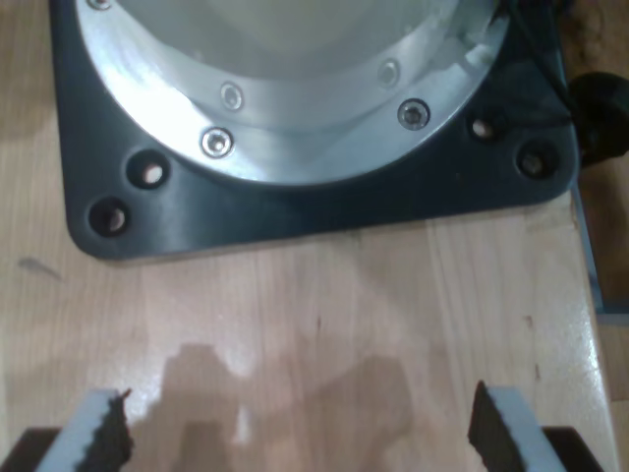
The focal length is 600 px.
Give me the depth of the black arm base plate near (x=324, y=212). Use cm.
17.0 cm
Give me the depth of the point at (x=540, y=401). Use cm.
16.7 cm
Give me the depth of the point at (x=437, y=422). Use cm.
16.7 cm
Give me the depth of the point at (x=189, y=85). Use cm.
15.7 cm
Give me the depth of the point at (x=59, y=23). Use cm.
17.8 cm
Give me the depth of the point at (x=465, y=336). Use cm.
16.9 cm
